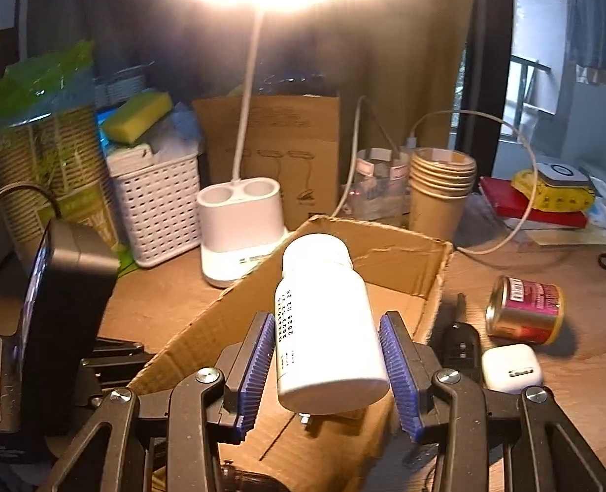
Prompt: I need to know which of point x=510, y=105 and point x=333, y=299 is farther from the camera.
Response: point x=510, y=105

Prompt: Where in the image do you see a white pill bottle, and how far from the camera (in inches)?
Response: x=324, y=331, 4.2 inches

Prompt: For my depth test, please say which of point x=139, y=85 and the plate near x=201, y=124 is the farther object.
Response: not visible

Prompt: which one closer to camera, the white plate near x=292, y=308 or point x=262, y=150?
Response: not found

